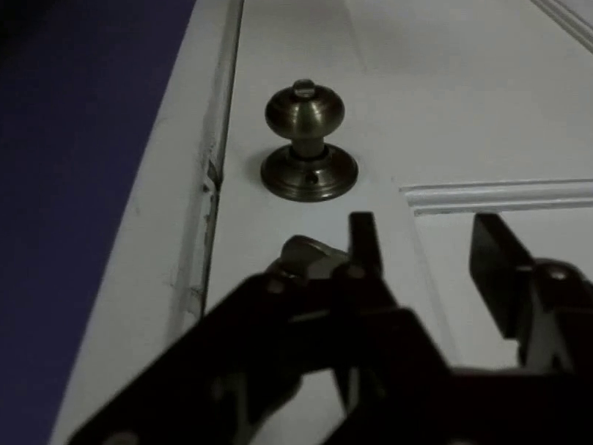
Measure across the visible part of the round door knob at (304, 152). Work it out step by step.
Physical span ≈ 7.6 cm
Endpoints: (291, 86), (315, 201)
Span in pixels = √((315 − 291)² + (201 − 86)²) = 117 px
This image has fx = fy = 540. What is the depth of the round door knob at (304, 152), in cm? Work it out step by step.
Depth = focal length × physical span ÷ span in pixels = 540 × 7.6 ÷ 117 = 35.1 cm
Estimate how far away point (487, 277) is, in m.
0.164
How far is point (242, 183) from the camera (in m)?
0.374
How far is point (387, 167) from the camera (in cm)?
39.1
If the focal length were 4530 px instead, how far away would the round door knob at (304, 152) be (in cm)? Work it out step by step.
Depth = focal length × physical span ÷ span in pixels = 4530 × 7.6 ÷ 117 = 294.3 cm
